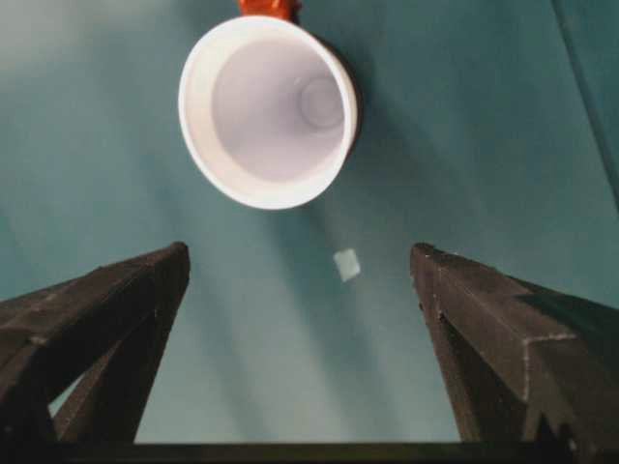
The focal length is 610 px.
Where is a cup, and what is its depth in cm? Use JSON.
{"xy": [267, 97], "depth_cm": 31.3}
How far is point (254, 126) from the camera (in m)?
0.305
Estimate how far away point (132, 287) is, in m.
0.092
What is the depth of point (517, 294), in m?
0.085
